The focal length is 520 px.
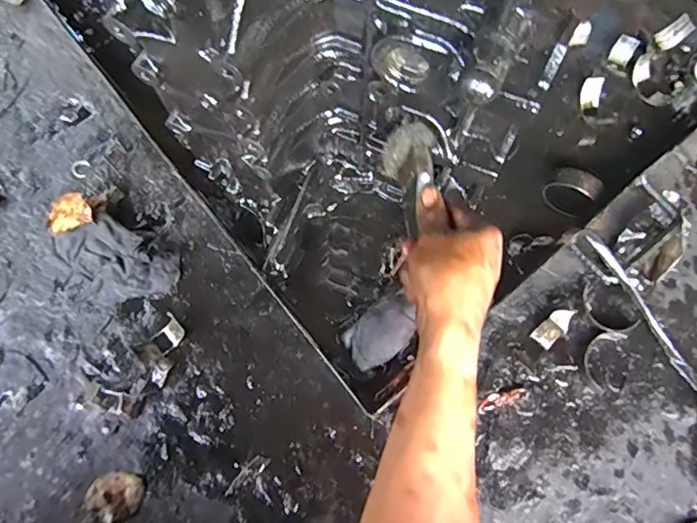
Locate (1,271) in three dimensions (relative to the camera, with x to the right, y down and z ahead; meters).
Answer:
(-0.417, 0.012, 0.629)

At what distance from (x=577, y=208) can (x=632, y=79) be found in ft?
0.69

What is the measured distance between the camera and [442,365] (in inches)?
13.37

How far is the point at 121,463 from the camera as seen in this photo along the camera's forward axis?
569 millimetres

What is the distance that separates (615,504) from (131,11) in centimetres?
64.9

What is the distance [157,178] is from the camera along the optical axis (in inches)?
26.12

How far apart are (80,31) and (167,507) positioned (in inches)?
24.42

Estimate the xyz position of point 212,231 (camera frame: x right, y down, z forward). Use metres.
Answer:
(-0.167, -0.037, 0.640)

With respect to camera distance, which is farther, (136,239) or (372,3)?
(136,239)

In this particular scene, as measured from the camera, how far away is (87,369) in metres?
0.59

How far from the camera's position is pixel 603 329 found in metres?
0.60

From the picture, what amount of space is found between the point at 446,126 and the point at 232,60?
191mm

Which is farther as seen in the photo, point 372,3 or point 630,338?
point 630,338

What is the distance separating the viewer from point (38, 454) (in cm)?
56.5

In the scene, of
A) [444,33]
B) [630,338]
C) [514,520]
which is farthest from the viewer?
[630,338]

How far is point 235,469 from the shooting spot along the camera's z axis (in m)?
0.56

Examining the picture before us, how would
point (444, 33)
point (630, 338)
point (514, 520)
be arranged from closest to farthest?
point (444, 33)
point (514, 520)
point (630, 338)

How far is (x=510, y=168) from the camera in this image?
0.67m

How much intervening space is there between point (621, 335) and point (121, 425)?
22.30 inches

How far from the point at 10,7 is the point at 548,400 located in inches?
34.70

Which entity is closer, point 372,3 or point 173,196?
point 372,3

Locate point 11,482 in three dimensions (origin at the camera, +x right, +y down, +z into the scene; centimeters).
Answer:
(-36.0, 23.6, 55.9)

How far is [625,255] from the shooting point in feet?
2.06
